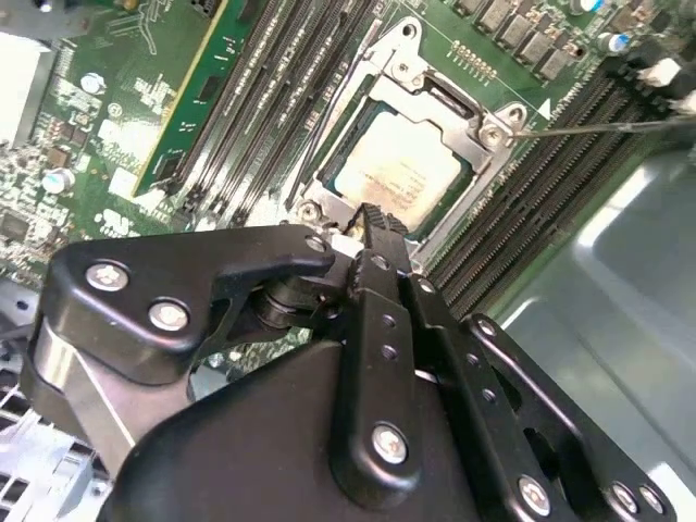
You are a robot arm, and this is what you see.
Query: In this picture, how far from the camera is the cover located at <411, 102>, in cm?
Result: Around 16.9 cm
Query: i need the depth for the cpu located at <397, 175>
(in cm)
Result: Around 18.1 cm
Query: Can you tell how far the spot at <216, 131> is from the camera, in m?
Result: Around 0.173 m
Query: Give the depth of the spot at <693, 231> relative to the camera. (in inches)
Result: Around 6.3 in
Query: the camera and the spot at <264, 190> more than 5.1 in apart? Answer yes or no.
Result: Yes
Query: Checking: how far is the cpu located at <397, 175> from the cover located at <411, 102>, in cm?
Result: Around 2.9 cm
